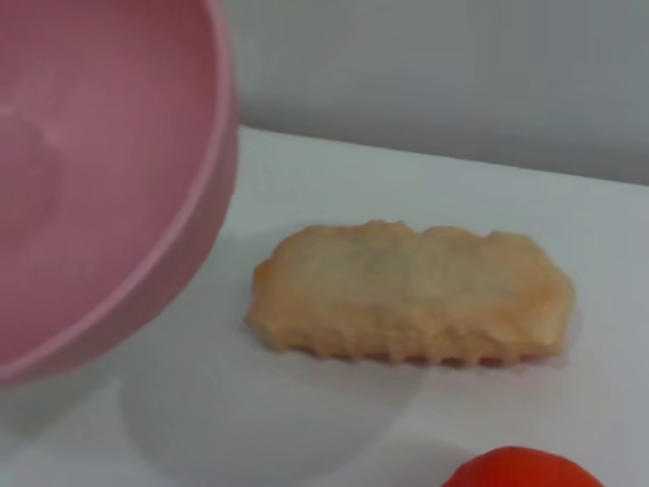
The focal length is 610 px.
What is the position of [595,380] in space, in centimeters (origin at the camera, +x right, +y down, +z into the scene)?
(10.8, 5.6, 25.4)

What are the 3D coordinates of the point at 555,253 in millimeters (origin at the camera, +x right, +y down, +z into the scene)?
(111, 4, 306)

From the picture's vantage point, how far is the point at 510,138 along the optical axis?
0.380m

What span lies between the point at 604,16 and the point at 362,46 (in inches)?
5.36

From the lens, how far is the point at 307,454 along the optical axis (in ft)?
0.807

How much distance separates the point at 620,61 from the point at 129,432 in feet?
0.989

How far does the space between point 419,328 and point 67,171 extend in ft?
0.472

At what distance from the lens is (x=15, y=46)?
209 millimetres

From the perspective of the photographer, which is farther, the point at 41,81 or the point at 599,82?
the point at 599,82

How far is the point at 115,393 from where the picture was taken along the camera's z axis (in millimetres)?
277

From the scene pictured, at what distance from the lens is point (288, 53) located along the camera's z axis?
40.4 cm

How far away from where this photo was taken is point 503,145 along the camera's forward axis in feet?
1.265

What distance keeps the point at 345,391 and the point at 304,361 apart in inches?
0.96

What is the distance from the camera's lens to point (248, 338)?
0.290m

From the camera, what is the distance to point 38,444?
0.863 ft

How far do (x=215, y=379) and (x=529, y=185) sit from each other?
0.657ft

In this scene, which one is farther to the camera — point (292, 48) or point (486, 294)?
point (292, 48)

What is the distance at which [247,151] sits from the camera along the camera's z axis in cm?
40.1

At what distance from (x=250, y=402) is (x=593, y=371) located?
145 mm

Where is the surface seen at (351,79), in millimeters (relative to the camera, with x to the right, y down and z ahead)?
(13, -107, 398)

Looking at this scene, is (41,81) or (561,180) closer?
(41,81)
